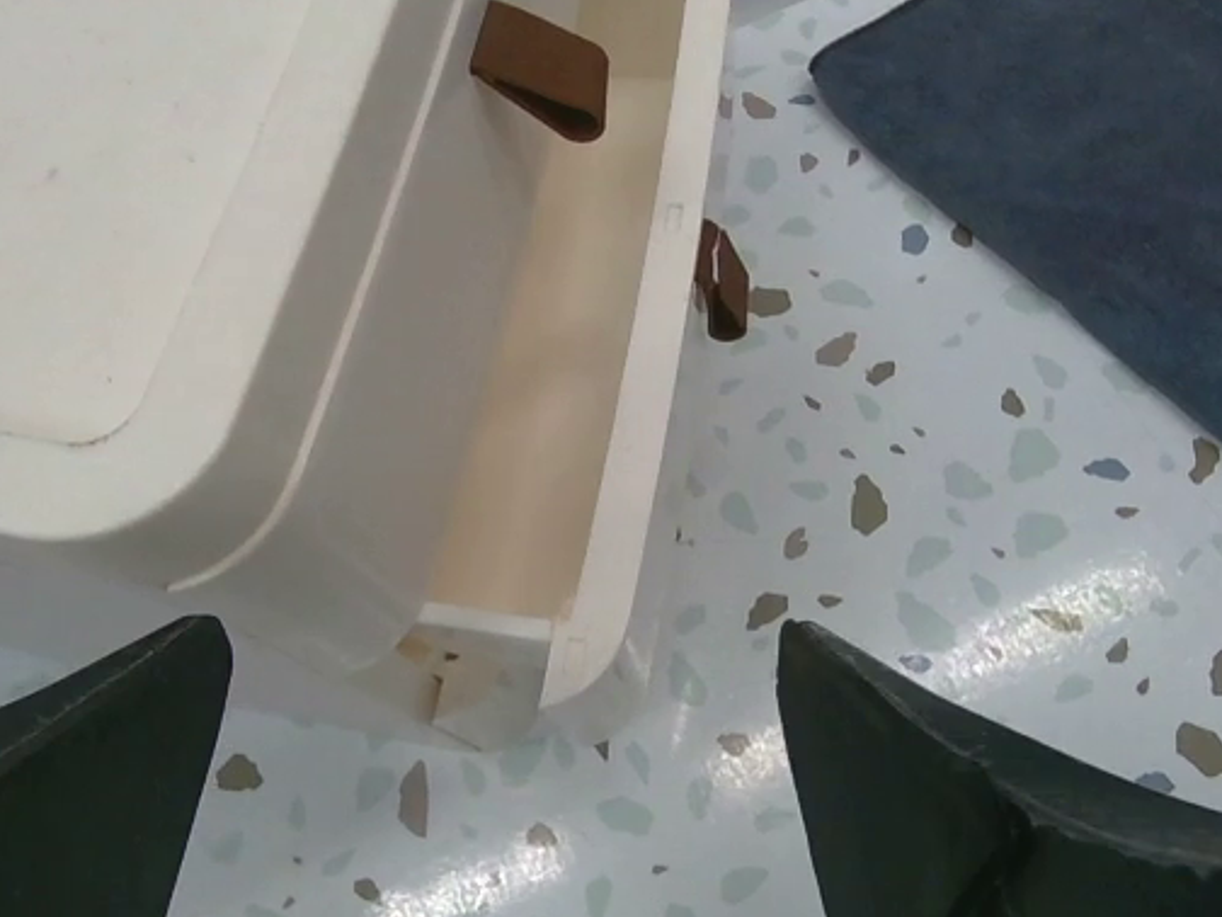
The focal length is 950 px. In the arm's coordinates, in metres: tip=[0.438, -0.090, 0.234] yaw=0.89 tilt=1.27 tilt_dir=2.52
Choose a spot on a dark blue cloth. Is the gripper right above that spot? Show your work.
Dark blue cloth: pixel (1087, 98)
Going straight down, the gripper lands at: (571, 715)
Error right in the image: about 0.214 m
Error up in the image: about 0.287 m
Image right, in the arm's axes = (cos(yaw), sin(yaw)) = (cos(0.89), sin(0.89)) = (0.629, 0.777)
Image up, in the arm's axes = (-sin(yaw), cos(yaw)) = (-0.777, 0.629)
Move = error right * image right + error up * image up = 0.214 * (0.629, 0.777) + 0.287 * (-0.777, 0.629) = (-0.088, 0.347) m
Target = tip + move = (0.438, -0.090) + (-0.088, 0.347) = (0.350, 0.257) m
Distance to move = sqrt((-0.088)^2 + 0.347^2) = 0.358 m
Lined up (within 0.02 m)? 0.358 >= 0.02, so no
